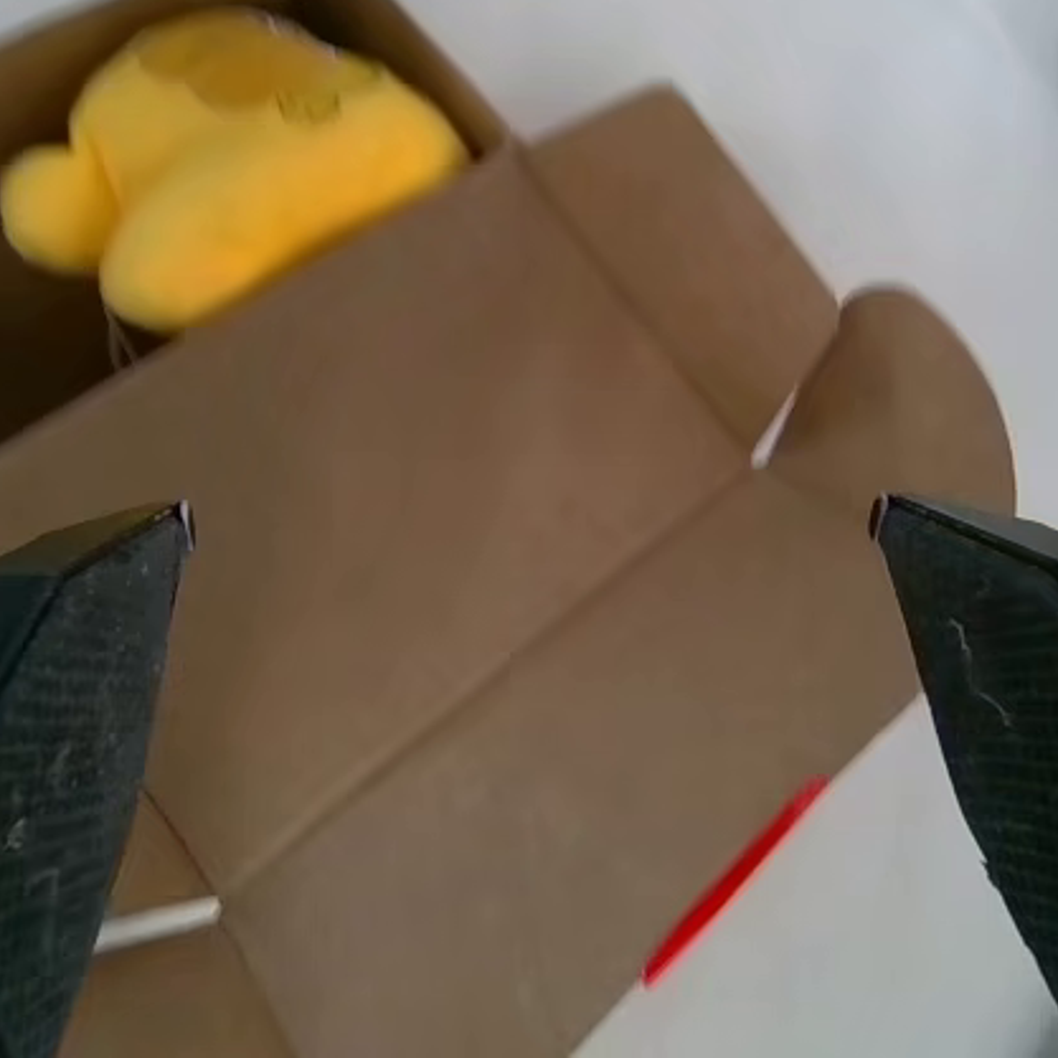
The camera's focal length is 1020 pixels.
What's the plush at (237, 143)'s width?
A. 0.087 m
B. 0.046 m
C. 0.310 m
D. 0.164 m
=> A
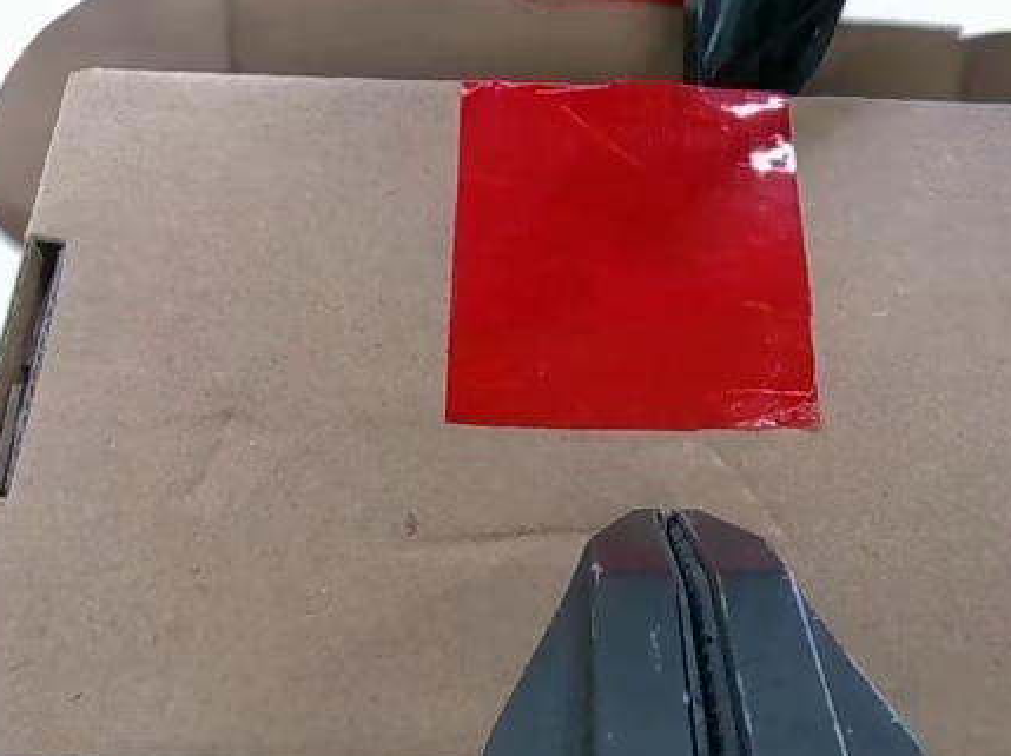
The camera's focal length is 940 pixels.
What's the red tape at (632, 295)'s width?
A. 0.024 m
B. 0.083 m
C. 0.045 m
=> C
